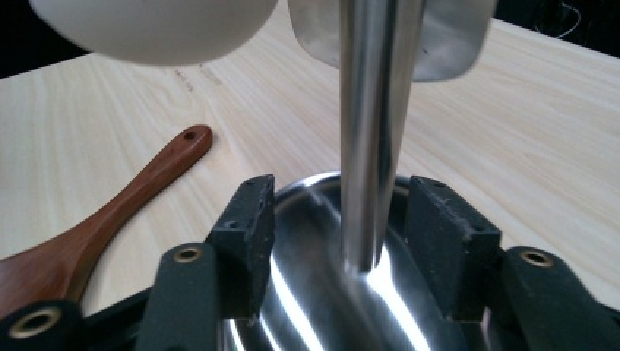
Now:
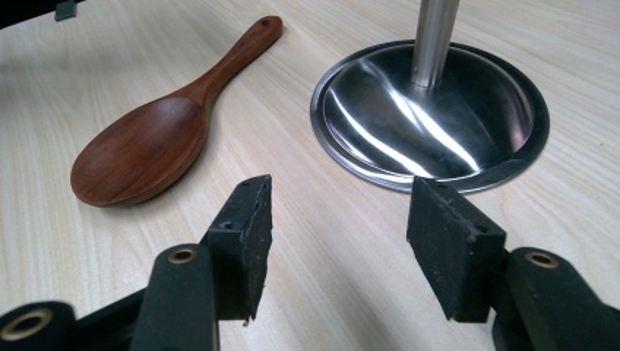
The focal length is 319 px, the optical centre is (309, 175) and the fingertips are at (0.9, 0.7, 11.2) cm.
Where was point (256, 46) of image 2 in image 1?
[172, 168]
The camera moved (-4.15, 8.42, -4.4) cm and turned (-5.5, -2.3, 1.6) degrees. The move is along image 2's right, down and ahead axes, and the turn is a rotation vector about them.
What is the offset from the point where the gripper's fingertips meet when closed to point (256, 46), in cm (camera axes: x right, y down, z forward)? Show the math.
In image 1: (172, 168)
Lens distortion: small
With the camera's turn undone = (172, 168) rotated by (5.5, 2.3, -1.6) degrees = (186, 141)
Shift in y = 141 - 46 = 95 px
Pixels from centre = 141 - 175 = -34 px
Depth = (focal length * move down - pixels from centre * move ahead) / shift = (319 * 8.42 - (-34) * (-4.4)) / 95 = (2685.98 - 149.6) / 95 = 2536.38 / 95 = 26.7 cm
Right of the camera = (x - centre x) * depth / focal length = (256 - 309) * 26.7 / 319 = -4.4 cm
Down from the camera = (y - centre y) * depth / focal length = (46 - 175) * 26.7 / 319 = -10.8 cm
From the fingertips = (right, down, depth) - fingertips = (-4.4, -10.8, 26.7) - (0.9, 0.7, 11.2) = (-5.3, -11.5, 15.5) cm
Between the fingers? no
